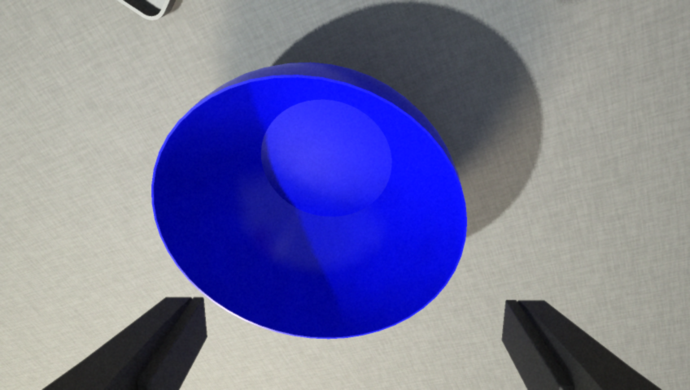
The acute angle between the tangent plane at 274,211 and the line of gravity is 50°.
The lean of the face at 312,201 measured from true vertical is 90°.
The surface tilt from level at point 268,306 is 84°.
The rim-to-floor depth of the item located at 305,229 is 70mm.
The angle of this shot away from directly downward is 32°.
